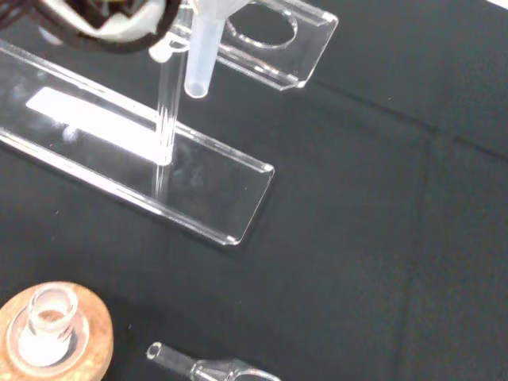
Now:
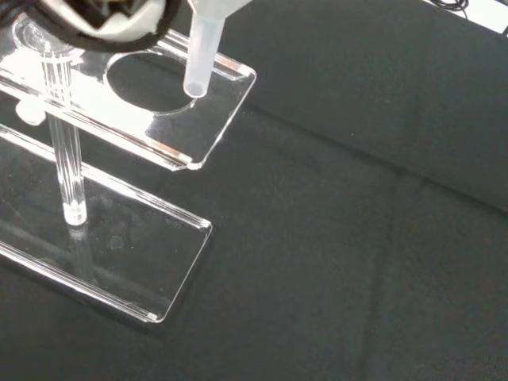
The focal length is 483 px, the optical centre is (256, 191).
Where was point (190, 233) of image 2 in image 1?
[255, 176]
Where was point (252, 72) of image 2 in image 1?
[334, 19]
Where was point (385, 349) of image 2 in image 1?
[426, 274]
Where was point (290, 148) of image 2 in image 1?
[336, 109]
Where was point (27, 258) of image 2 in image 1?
[125, 190]
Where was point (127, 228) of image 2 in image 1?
[203, 169]
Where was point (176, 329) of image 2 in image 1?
[250, 250]
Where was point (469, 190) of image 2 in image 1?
[495, 149]
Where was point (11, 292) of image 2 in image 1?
[115, 216]
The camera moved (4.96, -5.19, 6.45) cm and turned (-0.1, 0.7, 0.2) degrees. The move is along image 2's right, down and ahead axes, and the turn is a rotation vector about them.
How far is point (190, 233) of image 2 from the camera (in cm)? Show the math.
Same point in image 1: (255, 176)
Lens distortion: small
With the camera's turn undone = (255, 176) rotated by (0.1, -0.7, -0.2) degrees = (249, 175)
Disparity in x = 249 − 190 = 59 px
Pixels from centre = 249 − 256 = -7 px
Depth = (focal length × move right − pixels from centre × move ahead) / disparity = (483 × 4.96 − (-7) × 6.45) / 59 = (2395.68 − (-45.15)) / 59 = 2440.83 / 59 = 41.4 cm
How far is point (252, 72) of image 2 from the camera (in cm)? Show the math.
Same point in image 1: (334, 19)
Lens distortion: small
With the camera's turn undone = (334, 19) rotated by (0.1, -0.7, -0.2) degrees = (327, 18)
Disparity in x = 327 − 252 = 75 px
Pixels from centre = 327 − 256 = 71 px
Depth = (focal length × move right − pixels from centre × move ahead) / disparity = (483 × 4.96 − 71 × 6.45) / 75 = (2395.68 − 457.95) / 75 = 1937.73 / 75 = 25.8 cm
